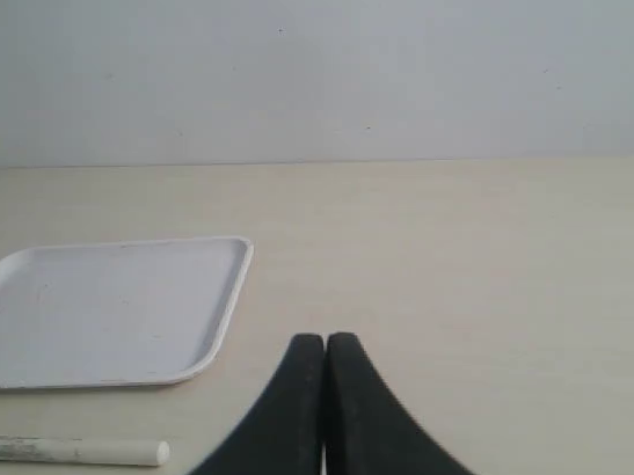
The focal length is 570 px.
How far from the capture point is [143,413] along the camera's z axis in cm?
38.4

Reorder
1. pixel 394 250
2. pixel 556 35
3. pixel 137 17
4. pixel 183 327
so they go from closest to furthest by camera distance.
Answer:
pixel 183 327 < pixel 394 250 < pixel 556 35 < pixel 137 17

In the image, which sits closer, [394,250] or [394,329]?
[394,329]

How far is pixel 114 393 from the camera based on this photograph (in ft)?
1.321

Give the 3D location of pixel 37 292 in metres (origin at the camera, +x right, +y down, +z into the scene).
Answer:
(-0.252, 0.049, 0.525)

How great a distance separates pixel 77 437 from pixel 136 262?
20.2 centimetres

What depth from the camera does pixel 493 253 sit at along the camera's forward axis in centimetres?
48.9

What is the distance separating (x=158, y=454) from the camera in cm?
34.8

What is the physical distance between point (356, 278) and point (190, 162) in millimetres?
344

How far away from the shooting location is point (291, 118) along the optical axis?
67.3 centimetres

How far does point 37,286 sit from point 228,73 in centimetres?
30.6

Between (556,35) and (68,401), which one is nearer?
(68,401)

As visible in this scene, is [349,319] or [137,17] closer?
[349,319]

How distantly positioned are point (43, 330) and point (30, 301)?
0.174 ft

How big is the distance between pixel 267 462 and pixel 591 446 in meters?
0.306

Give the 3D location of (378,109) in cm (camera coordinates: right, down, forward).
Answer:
(7.0, -14.6, 64.7)

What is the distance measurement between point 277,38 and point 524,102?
278mm

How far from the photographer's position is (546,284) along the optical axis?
1.462 feet

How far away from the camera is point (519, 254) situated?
483mm

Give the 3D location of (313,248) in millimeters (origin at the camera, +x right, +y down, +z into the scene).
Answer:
(-3, 10, 533)

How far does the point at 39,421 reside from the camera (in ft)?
1.279

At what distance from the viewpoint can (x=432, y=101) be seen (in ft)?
2.070

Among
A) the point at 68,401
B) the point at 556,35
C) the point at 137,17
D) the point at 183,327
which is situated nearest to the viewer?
the point at 68,401
